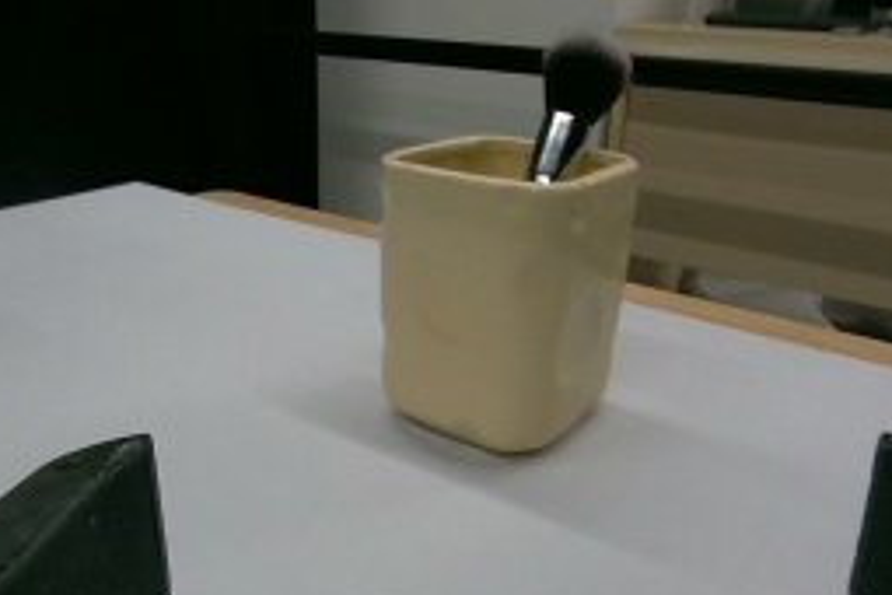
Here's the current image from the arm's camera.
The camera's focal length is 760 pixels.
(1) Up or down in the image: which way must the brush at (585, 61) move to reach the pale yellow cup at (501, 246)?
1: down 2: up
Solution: 1
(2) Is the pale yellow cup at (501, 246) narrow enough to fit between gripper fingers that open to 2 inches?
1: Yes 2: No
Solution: 2
